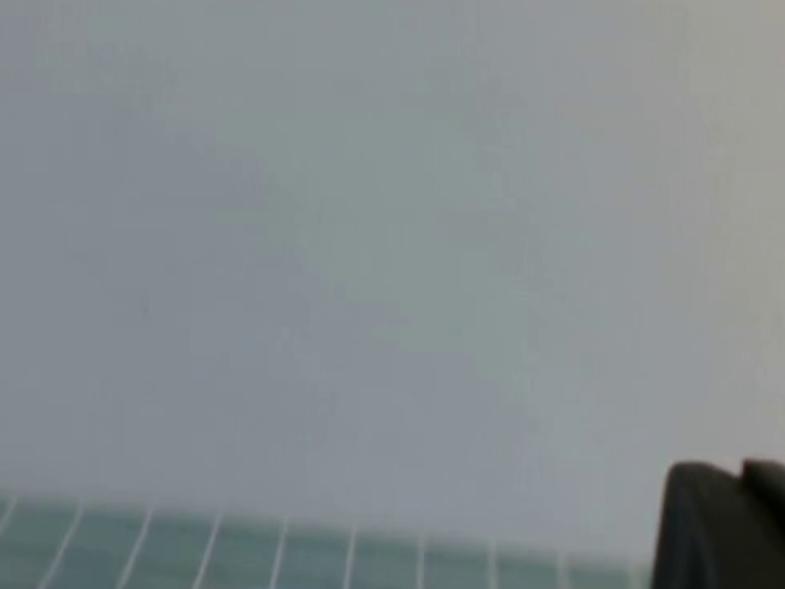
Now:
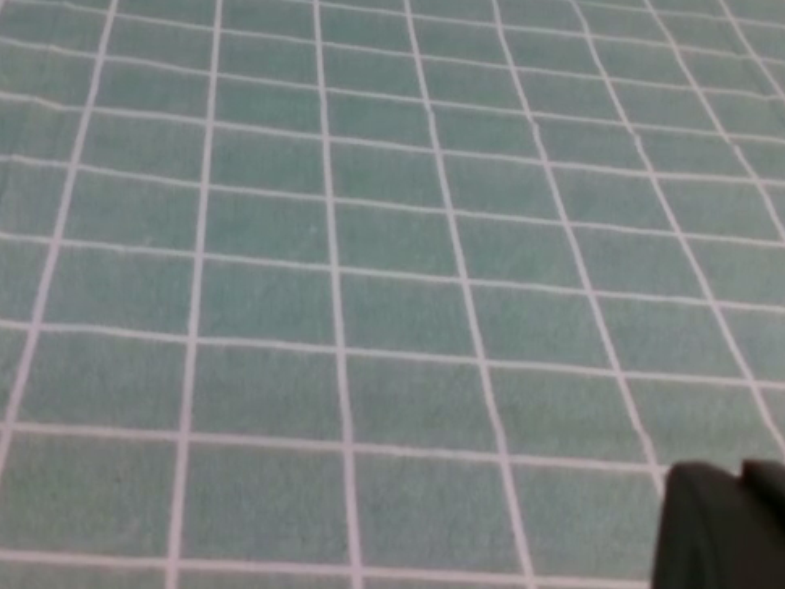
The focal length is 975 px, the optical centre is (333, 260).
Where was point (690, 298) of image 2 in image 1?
out of view
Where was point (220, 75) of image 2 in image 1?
out of view
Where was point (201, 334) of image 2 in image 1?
out of view
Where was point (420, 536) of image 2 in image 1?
out of view
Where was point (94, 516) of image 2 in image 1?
out of view
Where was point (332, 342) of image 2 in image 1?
out of view
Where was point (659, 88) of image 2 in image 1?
out of view
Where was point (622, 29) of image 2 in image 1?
out of view
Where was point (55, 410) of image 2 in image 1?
out of view
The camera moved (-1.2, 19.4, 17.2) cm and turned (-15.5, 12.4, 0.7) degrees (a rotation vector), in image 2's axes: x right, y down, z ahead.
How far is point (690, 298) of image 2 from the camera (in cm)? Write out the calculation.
Same point in image 1: out of view, so can't triangulate
Estimated depth ≈ 36.2 cm
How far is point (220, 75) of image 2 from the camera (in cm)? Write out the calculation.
Same point in image 1: out of view, so can't triangulate
Estimated depth ≈ 41.6 cm
